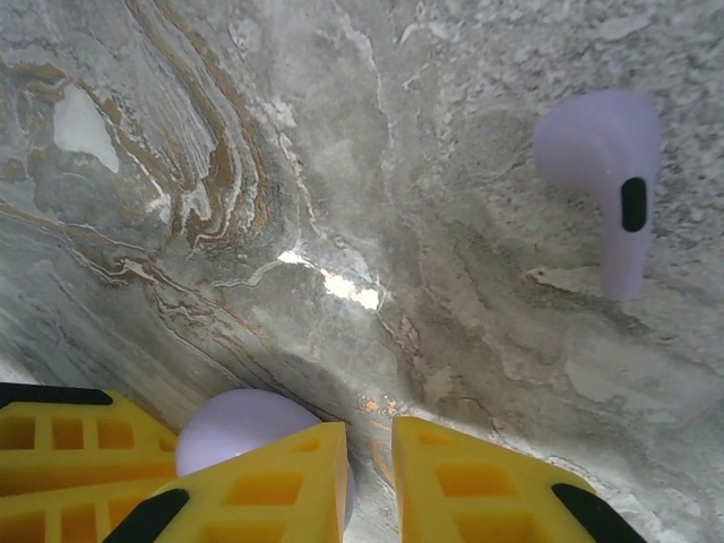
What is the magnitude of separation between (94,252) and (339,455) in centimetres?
9.2

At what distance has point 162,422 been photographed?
144mm

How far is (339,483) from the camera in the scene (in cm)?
8.0

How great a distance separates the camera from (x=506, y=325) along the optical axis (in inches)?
3.37

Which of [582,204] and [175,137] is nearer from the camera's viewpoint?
[582,204]

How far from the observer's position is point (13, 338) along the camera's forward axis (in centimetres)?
16.0

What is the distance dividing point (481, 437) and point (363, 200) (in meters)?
0.058

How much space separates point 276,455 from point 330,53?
2.78 inches

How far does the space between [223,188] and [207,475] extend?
0.059 m

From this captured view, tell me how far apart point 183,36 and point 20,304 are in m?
0.117

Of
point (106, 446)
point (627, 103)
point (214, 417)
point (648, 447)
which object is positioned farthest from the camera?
point (106, 446)

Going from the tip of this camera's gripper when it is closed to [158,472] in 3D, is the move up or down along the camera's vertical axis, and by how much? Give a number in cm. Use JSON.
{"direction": "down", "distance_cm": 2.3}

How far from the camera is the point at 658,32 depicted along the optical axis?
61 millimetres

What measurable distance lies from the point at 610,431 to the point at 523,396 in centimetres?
1.7

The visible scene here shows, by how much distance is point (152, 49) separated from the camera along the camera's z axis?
9.2 centimetres

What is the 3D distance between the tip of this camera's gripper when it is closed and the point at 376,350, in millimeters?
19

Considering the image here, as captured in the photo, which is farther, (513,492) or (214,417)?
(214,417)

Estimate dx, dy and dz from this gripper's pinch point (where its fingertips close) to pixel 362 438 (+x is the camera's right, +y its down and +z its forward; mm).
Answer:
(-1, 7, 19)

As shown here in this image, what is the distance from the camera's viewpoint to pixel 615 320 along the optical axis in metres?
0.078

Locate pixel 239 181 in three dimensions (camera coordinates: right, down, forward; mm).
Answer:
(-27, -20, 96)

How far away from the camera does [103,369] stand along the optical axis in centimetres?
14.5

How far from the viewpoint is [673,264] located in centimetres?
7.1

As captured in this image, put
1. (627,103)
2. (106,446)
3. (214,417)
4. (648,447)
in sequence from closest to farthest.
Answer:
1. (627,103)
2. (648,447)
3. (214,417)
4. (106,446)

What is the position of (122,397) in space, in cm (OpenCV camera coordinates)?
(-8.0, 4.2, 14.5)

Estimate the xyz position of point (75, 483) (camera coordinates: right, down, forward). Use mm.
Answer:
(-74, 54, 112)

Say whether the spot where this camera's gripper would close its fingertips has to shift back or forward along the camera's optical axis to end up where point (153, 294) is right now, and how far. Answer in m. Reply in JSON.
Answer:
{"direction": "forward", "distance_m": 0.028}
